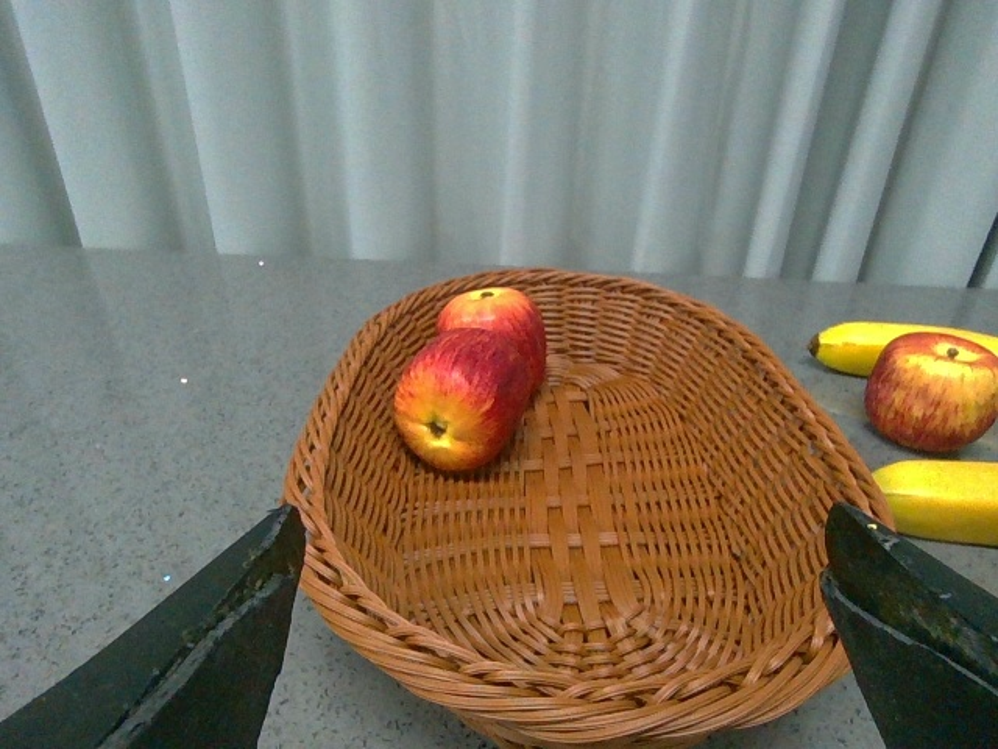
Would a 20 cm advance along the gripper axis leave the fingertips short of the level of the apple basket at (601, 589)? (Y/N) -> N
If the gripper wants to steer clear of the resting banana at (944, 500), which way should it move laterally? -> left
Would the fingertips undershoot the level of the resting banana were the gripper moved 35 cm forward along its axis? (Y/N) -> N
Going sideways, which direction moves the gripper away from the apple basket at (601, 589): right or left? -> left
